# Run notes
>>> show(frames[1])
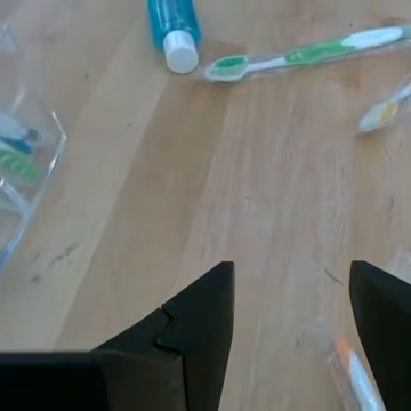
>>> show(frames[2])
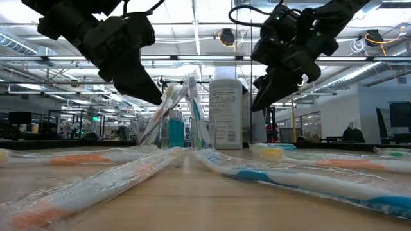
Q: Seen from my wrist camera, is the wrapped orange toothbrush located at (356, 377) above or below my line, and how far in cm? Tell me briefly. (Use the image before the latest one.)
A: You need 7.8 cm down.
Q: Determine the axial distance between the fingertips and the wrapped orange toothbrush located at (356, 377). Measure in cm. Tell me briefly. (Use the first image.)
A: About 3.9 cm along the axis.
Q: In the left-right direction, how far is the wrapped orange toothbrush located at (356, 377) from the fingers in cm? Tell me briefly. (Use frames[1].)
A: Should be 3.7 cm right.
